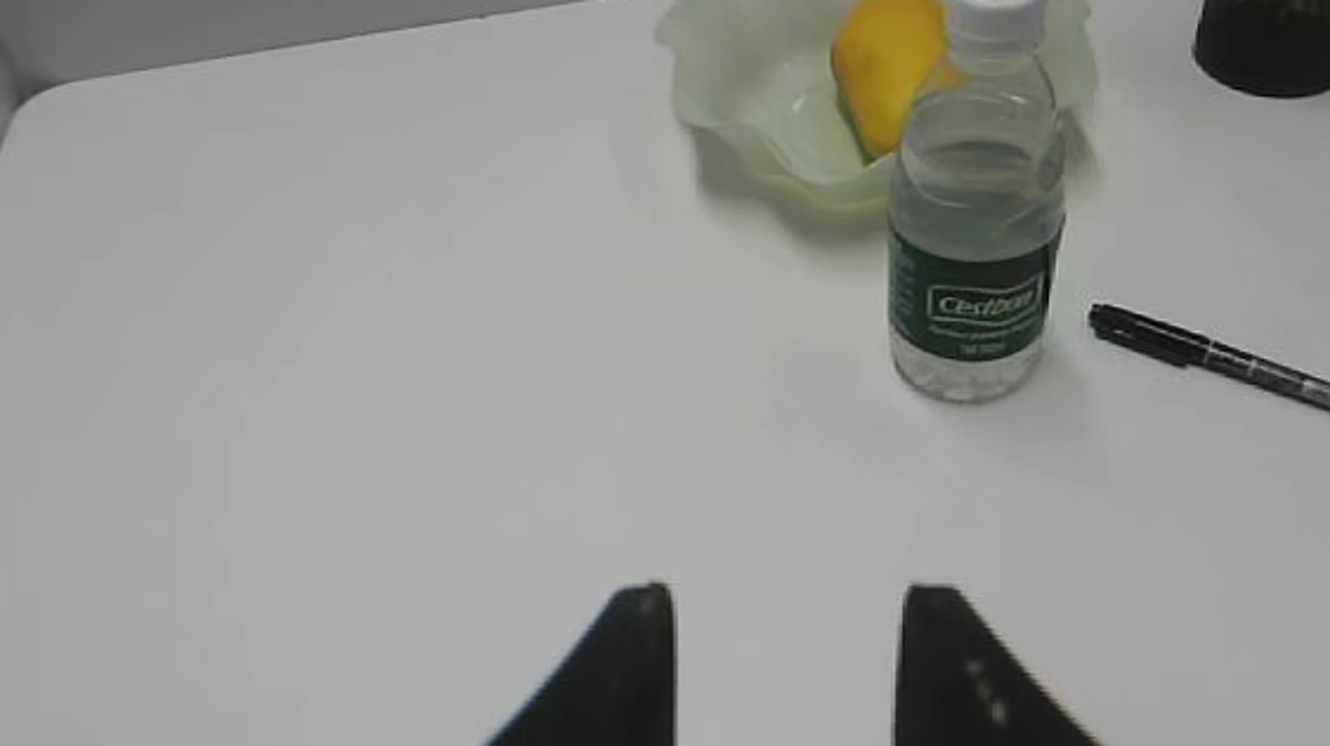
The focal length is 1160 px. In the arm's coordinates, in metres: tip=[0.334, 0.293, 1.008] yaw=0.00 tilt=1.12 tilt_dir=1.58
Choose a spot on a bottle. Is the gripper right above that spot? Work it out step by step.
Bottle: pixel (979, 194)
Going straight down, the gripper lands: below the image
Error right in the image: about 0.067 m
Error up in the image: about 0.248 m
Image right, in the arm's axes = (cos(yaw), sin(yaw)) = (cos(0.00), sin(0.00)) = (1.000, 0.000)
Image up, in the arm's axes = (-sin(yaw), cos(yaw)) = (0.000, 1.000)
Move = error right * image right + error up * image up = 0.067 * (1.000, 0.000) + 0.248 * (0.000, 1.000) = (0.067, 0.248) m
Goal = tip + move = (0.334, 0.293) + (0.067, 0.248) = (0.401, 0.541) m
Length of the move = sqrt(0.067^2 + 0.248^2) = 0.257 m
Lined up (within 0.02 m)? 0.257 >= 0.02, so no
